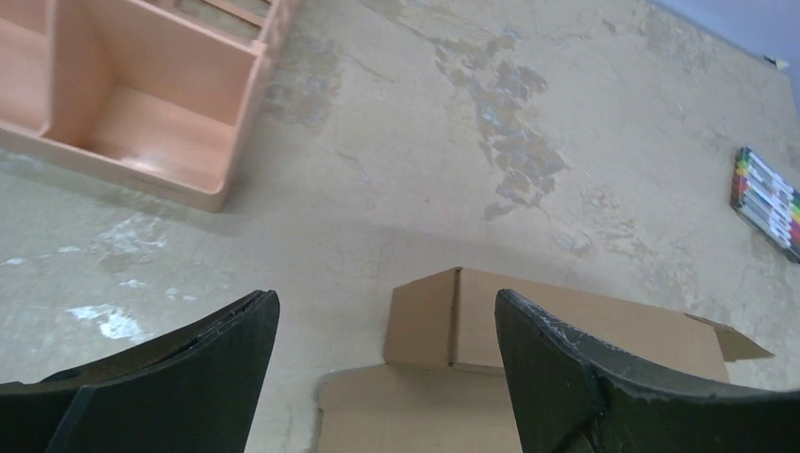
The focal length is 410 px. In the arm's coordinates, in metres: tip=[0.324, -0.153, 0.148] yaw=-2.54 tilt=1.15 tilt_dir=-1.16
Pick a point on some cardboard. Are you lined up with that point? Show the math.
Cardboard: at (440, 330)
Where the gripper would land if lowered vertically: (313, 319)
Error right in the image ≈ 0.051 m
Error up in the image ≈ -0.009 m
Image right, in the arm's axes = (cos(yaw), sin(yaw)) = (cos(-2.54), sin(-2.54)) = (-0.824, -0.566)
Image up, in the arm's axes = (-sin(yaw), cos(yaw)) = (0.566, -0.824)
Move = error right × image right + error up × image up = 0.051 × (-0.824, -0.566) + (-0.009) × (0.566, -0.824) = (-0.047, -0.021) m
Goal = tip + move = (0.324, -0.153) + (-0.047, -0.021) = (0.277, -0.174) m
Distance to move = √((-0.047)² + (-0.021)²) = 0.051 m
Lined up (within 0.02 m)? 0.051 ≥ 0.02, so no
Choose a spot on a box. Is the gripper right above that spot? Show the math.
Box: at (425, 403)
Where the gripper would land if lowered vertically: (313, 319)
Error right in the image ≈ 0.084 m
Error up in the image ≈ -0.055 m
Image right, in the arm's axes = (cos(yaw), sin(yaw)) = (cos(-2.54), sin(-2.54)) = (-0.824, -0.566)
Image up, in the arm's axes = (-sin(yaw), cos(yaw)) = (0.566, -0.824)
Move = error right × image right + error up × image up = 0.084 × (-0.824, -0.566) + (-0.055) × (0.566, -0.824) = (-0.100, -0.002) m
Goal = tip + move = (0.324, -0.153) + (-0.100, -0.002) = (0.224, -0.155) m
Distance to move = √((-0.100)² + (-0.002)²) = 0.100 m
Lined up (within 0.02 m)? 0.100 ≥ 0.02, so no
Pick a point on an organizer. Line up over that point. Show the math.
Organizer: at (131, 85)
Where the gripper would land if lowered vertically: (313, 319)
Error right in the image ≈ -0.122 m
Error up in the image ≈ 0.135 m
Image right, in the arm's axes = (cos(yaw), sin(yaw)) = (cos(-2.54), sin(-2.54)) = (-0.824, -0.566)
Image up, in the arm's axes = (-sin(yaw), cos(yaw)) = (0.566, -0.824)
Move = error right × image right + error up × image up = -0.122 × (-0.824, -0.566) + 0.135 × (0.566, -0.824) = (0.177, -0.042) m
Goal = tip + move = (0.324, -0.153) + (0.177, -0.042) = (0.501, -0.195) m
Distance to move = √(0.177² + (-0.042)²) = 0.182 m
Already lined up (within 0.02 m)? 0.182 ≥ 0.02, so no
